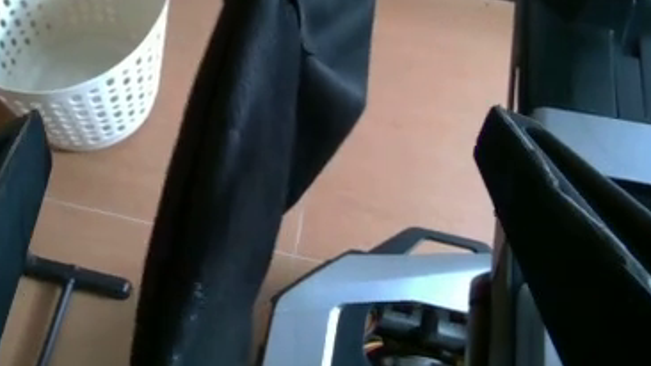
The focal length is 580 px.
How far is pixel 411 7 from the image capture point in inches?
61.13

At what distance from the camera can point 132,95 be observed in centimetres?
110.2

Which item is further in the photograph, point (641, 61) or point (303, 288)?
point (303, 288)

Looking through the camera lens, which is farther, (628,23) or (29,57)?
(29,57)

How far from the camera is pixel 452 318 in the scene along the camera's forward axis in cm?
99.6

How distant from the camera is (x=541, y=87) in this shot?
47.3 centimetres

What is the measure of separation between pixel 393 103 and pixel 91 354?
34.57 inches

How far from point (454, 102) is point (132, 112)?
2.515ft

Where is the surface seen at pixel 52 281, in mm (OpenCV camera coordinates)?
(-552, 202, 1098)

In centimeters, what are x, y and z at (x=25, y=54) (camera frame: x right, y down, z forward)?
(-69.2, -29.8, 122.2)

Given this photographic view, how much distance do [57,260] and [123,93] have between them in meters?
0.376

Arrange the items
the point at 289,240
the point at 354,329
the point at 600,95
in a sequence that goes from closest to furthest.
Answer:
the point at 600,95 < the point at 354,329 < the point at 289,240

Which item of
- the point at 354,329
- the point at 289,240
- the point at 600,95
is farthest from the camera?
the point at 289,240

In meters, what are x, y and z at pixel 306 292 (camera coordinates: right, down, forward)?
(-0.034, 0.173, 0.932)

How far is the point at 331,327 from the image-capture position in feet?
3.003

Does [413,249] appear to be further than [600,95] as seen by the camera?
Yes

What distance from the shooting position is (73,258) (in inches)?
44.49

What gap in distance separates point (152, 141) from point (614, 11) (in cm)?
99.7

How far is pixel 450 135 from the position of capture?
4.621 feet

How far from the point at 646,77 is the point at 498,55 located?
1.097 meters

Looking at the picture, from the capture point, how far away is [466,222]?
4.326 feet

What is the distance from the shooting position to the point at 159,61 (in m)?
1.143

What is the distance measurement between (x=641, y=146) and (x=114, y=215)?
99.9cm
